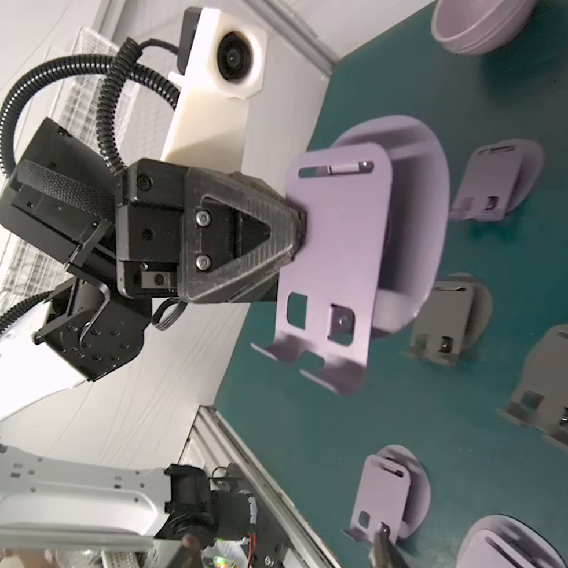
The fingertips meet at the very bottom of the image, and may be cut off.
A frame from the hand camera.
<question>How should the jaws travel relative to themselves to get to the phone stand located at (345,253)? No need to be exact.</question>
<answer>Shift 2 centimeters right, 5 centimeters up and 8 centimeters forward.</answer>
